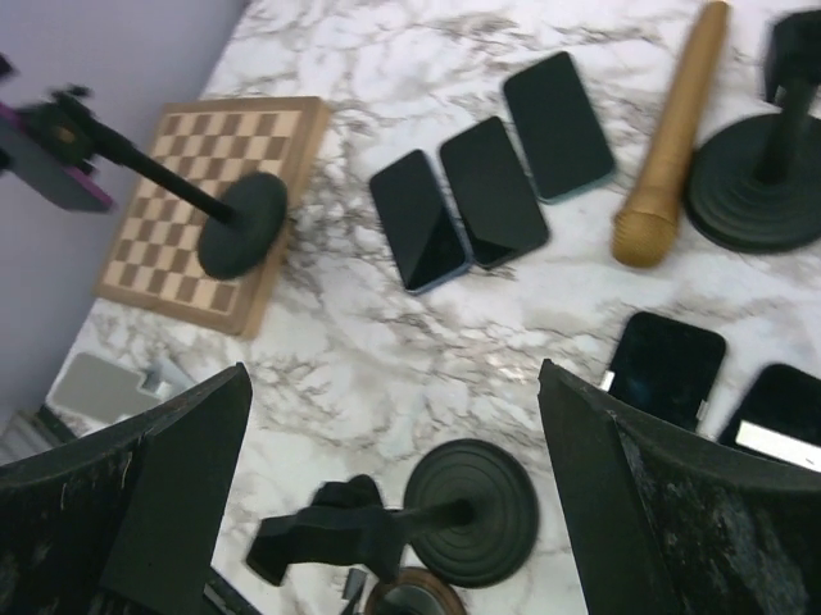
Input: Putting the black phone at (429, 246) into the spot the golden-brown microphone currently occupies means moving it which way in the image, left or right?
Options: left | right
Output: right
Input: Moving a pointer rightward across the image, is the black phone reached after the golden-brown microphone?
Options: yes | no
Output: no
